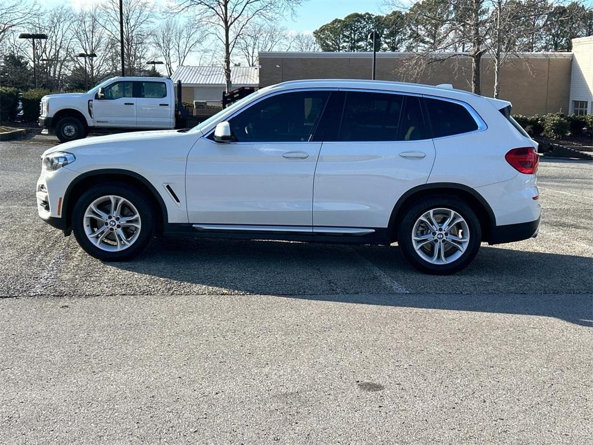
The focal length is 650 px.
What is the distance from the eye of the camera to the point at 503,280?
6391mm

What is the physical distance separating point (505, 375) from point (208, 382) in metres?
1.86

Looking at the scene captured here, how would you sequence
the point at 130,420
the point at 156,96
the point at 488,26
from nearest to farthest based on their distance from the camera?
the point at 130,420 < the point at 156,96 < the point at 488,26

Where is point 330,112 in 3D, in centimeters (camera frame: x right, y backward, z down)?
(34, -646, -109)

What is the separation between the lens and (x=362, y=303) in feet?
18.1

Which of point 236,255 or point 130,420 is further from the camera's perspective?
point 236,255

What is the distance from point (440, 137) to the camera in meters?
6.37

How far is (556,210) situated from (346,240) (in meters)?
5.41

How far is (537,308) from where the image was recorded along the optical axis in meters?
5.54

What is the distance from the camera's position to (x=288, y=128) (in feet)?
21.2

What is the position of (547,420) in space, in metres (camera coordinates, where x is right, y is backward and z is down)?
(1.37, -3.55, 1.08)

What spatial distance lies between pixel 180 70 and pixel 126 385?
212 feet

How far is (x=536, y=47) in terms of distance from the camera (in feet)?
118

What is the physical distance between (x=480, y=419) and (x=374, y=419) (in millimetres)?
578

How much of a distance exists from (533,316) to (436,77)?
33.0 metres

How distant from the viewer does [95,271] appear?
6.25 m

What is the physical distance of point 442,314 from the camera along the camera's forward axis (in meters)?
5.29

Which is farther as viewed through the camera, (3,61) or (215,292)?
(3,61)

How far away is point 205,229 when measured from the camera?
21.1 ft

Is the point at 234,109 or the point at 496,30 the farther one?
the point at 496,30

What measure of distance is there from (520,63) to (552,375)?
3479 cm

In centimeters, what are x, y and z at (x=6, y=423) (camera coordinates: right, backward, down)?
(-151, -338, 104)

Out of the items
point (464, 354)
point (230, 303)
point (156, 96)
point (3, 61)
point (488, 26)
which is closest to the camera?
point (464, 354)
